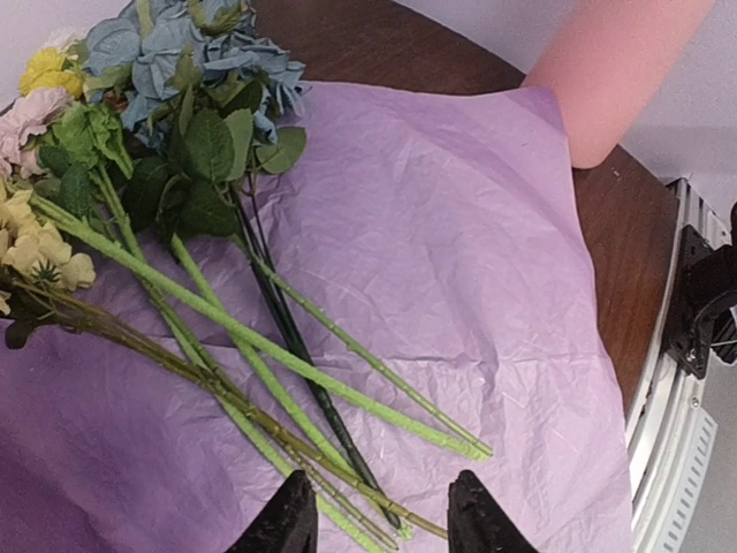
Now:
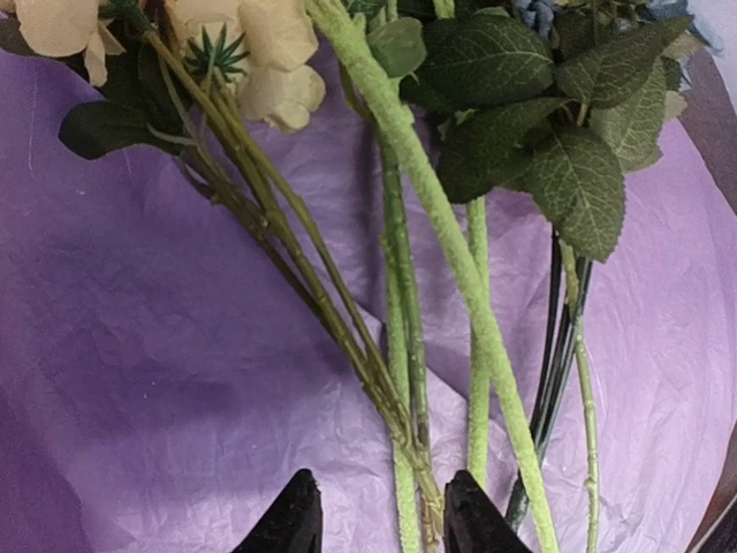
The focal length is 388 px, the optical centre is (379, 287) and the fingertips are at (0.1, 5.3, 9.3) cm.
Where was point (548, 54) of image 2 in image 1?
[162, 162]
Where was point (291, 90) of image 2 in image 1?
[80, 267]
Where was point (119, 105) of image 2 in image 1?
[22, 318]
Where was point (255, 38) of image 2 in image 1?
[51, 258]
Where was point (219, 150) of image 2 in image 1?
[66, 309]
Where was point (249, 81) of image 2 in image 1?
[63, 275]
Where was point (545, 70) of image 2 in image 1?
[163, 172]
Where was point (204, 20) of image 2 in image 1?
[30, 262]
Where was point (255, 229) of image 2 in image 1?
[101, 334]
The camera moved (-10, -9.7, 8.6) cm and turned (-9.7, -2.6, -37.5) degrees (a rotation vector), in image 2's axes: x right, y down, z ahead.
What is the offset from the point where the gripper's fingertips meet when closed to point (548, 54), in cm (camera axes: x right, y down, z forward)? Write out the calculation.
Same point in image 1: (162, 162)
Lens distortion: too large to triangulate
Estimated depth ~ 11.1 cm
Right of the camera ~ 6.0 cm
Down from the camera ~ -8.2 cm
Offset = (right, down, depth) - fingertips = (6.0, -8.2, 11.1) - (0.1, 5.3, 9.3) = (5.9, -13.5, 1.8) cm
Between the fingers? no
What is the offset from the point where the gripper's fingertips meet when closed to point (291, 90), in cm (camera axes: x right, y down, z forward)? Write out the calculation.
Same point in image 1: (80, 267)
Lens distortion: too large to triangulate
Estimated depth ~ 10.5 cm
Right of the camera ~ -2.6 cm
Down from the camera ~ -6.0 cm
Offset = (right, down, depth) - fingertips = (-2.6, -6.0, 10.5) - (0.1, 5.3, 9.3) = (-2.7, -11.3, 1.2) cm
Between the fingers? no
